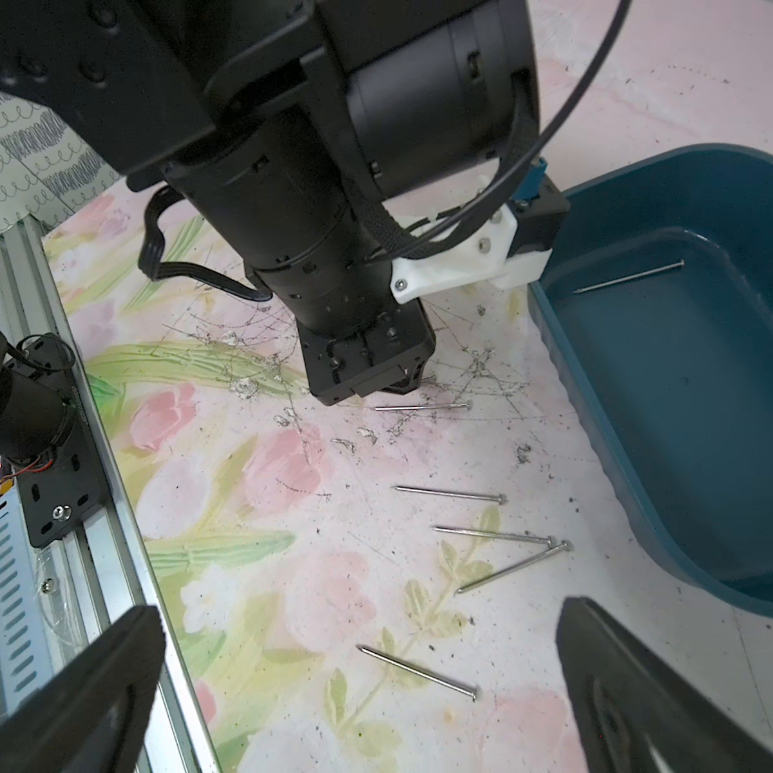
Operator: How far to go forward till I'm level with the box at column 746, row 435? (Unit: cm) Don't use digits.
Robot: Seventeen centimetres
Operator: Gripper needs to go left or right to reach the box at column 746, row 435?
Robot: Right
